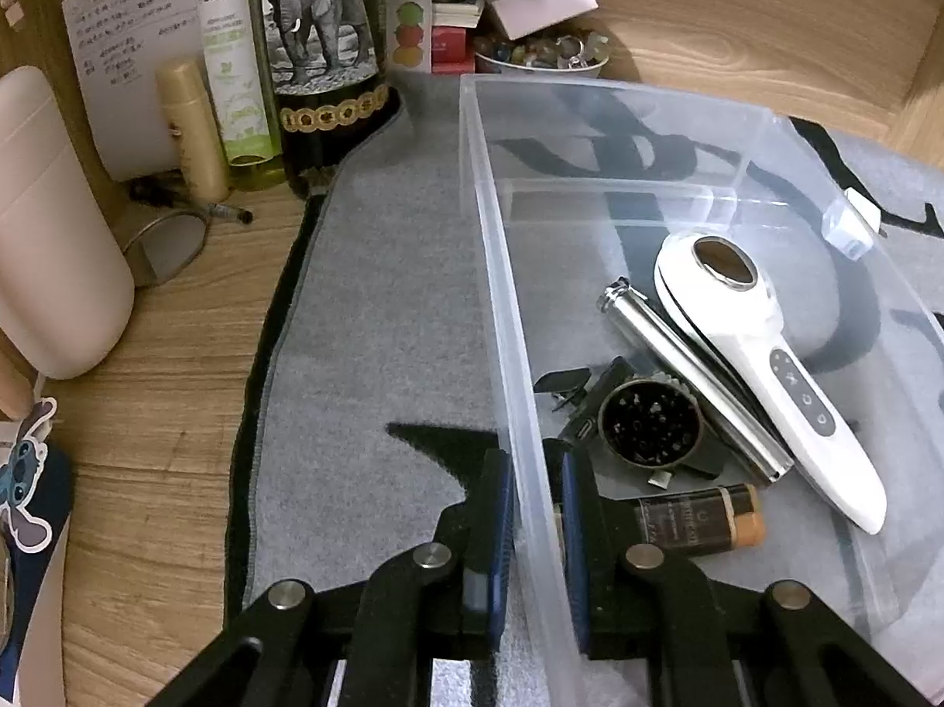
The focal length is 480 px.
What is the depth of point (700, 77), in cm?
40.3
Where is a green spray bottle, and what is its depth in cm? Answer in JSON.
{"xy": [233, 38], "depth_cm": 18.0}
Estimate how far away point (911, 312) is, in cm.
14.7
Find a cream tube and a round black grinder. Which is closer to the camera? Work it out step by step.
Cream tube: at (191, 126), depth ≈ 20.5 cm
Round black grinder: at (648, 421), depth ≈ 15.9 cm
Compare the depths: 15.9 < 20.5
Closer: round black grinder
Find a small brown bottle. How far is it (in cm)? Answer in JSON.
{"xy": [695, 516], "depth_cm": 14.4}
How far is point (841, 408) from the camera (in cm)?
19.5
